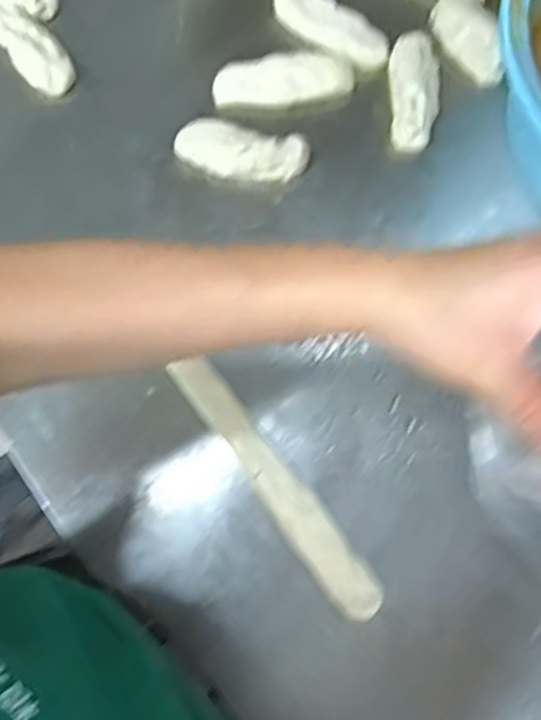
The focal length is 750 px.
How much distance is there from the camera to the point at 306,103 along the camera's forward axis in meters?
0.69

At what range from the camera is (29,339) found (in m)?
0.33

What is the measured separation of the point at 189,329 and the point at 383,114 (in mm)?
452

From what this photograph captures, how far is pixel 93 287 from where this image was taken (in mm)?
332

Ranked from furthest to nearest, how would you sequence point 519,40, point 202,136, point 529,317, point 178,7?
point 178,7, point 202,136, point 519,40, point 529,317

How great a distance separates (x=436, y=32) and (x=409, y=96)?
0.09 meters

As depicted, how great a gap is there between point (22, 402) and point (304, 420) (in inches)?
8.99

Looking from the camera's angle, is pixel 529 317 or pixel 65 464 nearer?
pixel 529 317

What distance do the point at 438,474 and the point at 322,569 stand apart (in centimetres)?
11.4

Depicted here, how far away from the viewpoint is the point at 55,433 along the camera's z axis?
0.59 m

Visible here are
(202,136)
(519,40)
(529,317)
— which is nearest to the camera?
(529,317)

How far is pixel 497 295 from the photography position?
0.31 metres

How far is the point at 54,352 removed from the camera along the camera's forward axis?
0.34 metres

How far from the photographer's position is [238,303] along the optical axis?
327 millimetres

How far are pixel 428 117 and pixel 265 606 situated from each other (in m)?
0.44

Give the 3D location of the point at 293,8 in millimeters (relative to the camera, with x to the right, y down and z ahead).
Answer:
(23, -350, 711)

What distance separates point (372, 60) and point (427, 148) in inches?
3.94

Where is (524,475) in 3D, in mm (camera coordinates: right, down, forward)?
(146, 65, 466)

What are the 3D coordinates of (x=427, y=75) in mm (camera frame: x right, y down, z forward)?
(146, -266, 685)

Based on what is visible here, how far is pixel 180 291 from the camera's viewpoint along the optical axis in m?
0.33

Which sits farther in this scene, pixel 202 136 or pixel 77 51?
pixel 77 51

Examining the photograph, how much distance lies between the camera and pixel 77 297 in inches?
12.96

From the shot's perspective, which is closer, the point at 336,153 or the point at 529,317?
the point at 529,317
